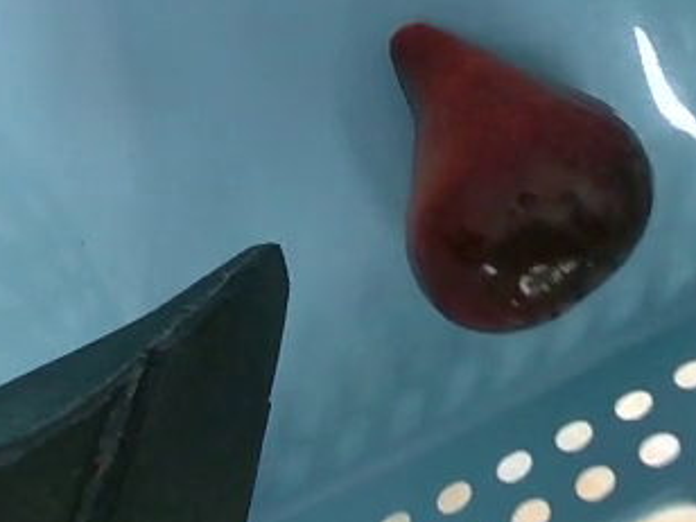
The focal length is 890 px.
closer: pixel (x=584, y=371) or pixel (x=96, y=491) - Pixel (x=96, y=491)
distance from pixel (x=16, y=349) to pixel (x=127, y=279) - 1 inch
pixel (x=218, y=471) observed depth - 5 inches
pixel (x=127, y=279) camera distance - 8 inches
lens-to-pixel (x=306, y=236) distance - 8 inches
